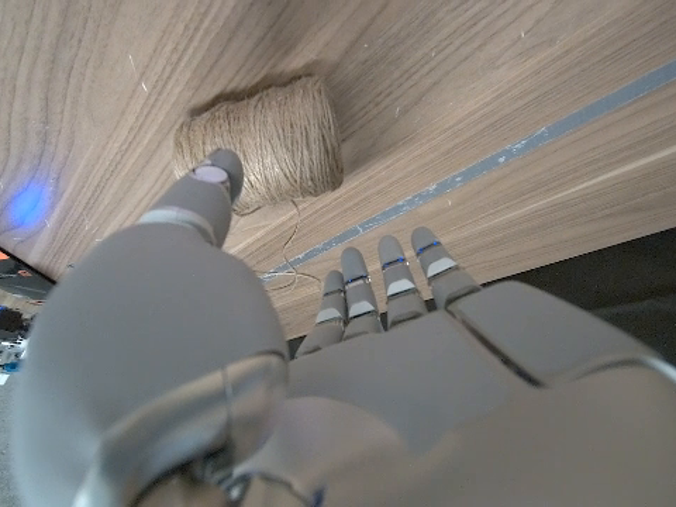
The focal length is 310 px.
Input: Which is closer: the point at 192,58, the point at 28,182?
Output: the point at 192,58
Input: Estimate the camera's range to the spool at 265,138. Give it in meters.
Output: 0.191 metres
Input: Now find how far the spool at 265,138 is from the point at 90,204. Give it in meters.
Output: 0.241 metres
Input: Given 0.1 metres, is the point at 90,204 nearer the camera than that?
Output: no
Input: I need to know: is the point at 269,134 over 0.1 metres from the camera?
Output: yes
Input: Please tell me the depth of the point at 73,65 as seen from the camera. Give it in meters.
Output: 0.194 metres
